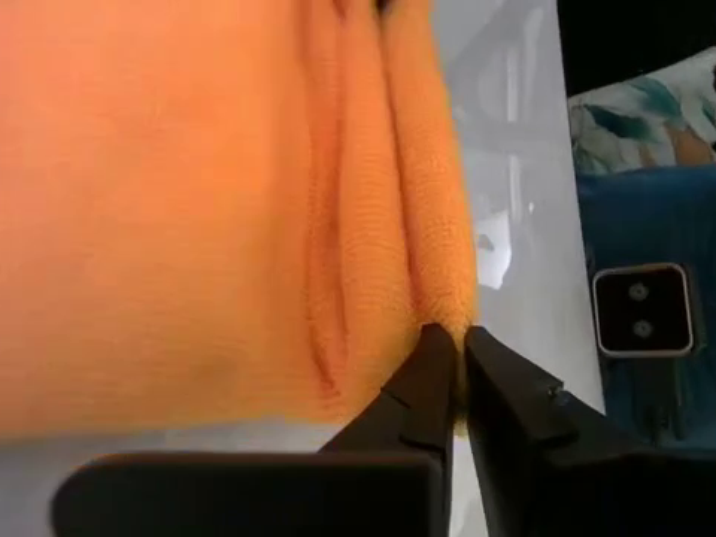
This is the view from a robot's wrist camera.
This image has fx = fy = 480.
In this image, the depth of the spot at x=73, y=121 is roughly 11.1 centimeters.
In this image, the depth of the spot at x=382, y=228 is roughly 12.2 centimeters.
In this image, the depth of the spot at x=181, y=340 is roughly 11.1 centimeters.
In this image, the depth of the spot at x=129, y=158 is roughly 11.5 centimeters.
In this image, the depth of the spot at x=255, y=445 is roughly 12.1 centimeters.
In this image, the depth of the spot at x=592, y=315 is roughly 24.3 centimeters.
